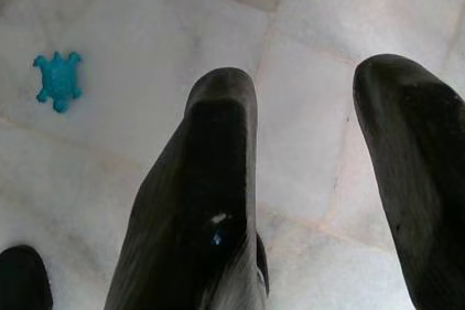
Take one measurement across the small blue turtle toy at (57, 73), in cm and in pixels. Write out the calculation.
Real size ≈ 9.3 cm
Endpoints: (57, 51), (57, 111)
Apparent size = 111 - 51 = 60 px
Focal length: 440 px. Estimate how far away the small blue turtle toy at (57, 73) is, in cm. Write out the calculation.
Depth = focal length * real size / apparent size = 440 * 9.3 / 60 = 68.2 cm
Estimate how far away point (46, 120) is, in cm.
66.9
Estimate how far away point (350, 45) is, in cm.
69.1
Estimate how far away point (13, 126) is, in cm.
66.9
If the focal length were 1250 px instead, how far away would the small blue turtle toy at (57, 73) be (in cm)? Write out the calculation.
Depth = focal length * real size / apparent size = 1250 * 9.3 / 60 = 193.8 cm
